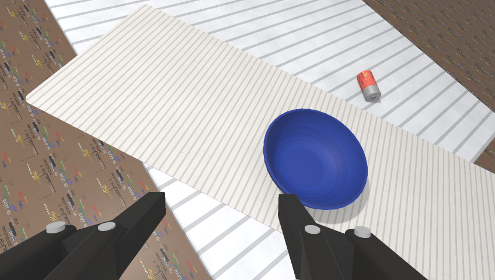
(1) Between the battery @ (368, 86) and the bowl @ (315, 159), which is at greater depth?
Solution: The battery
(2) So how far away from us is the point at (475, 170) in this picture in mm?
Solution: Approximately 421mm
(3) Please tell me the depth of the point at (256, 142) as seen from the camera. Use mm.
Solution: Approximately 359mm
